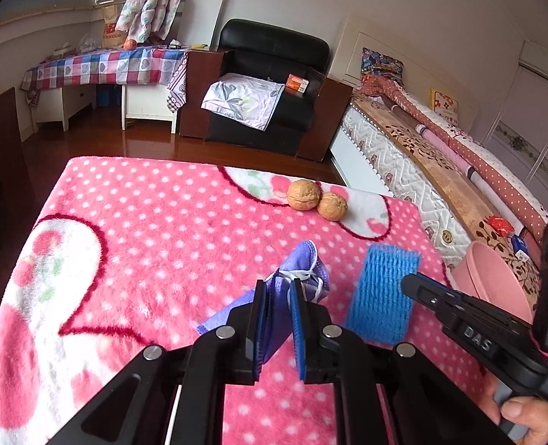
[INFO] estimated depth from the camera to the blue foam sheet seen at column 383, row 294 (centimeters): 19.0
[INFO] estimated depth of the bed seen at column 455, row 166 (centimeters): 76.3
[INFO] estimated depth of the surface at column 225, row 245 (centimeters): 21.5
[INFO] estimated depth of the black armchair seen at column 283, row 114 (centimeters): 122.6
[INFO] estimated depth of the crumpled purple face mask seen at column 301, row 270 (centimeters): 15.1
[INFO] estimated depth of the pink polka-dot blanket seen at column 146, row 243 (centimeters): 18.9
